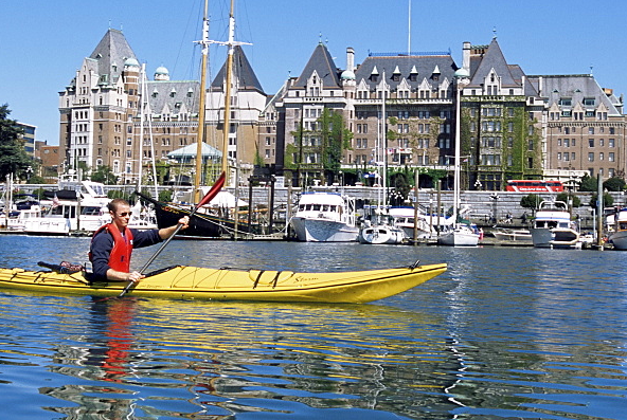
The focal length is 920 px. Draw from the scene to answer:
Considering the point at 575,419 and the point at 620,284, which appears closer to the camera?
the point at 575,419

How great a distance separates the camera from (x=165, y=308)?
17646mm

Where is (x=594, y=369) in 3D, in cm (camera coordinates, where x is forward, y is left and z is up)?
(1215, -364, -207)

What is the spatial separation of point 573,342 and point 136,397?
8.21m

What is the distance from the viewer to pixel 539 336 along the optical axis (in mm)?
15471

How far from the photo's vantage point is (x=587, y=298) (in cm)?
2413

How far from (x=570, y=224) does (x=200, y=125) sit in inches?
1199

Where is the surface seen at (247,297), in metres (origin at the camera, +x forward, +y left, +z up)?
(18.54, 1.33, -1.77)

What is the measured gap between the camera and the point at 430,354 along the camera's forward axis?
511 inches

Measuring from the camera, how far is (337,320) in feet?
55.1

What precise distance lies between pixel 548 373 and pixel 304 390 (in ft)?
11.2

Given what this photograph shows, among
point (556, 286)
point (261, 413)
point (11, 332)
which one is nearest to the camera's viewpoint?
point (261, 413)

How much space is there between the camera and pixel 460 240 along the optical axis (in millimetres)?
69578

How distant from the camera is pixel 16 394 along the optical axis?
9.42 meters

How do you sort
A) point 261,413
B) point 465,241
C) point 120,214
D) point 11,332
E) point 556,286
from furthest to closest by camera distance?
point 465,241
point 556,286
point 120,214
point 11,332
point 261,413

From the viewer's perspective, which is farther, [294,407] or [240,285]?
[240,285]

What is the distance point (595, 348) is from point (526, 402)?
502 centimetres

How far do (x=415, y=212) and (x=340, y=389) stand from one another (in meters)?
61.0

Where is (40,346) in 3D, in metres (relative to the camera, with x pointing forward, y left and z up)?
(12.91, 3.84, -1.92)

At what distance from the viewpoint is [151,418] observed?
8340 mm

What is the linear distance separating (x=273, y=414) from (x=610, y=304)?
15.8 m

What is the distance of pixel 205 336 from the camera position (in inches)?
555

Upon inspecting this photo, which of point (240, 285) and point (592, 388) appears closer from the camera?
point (592, 388)
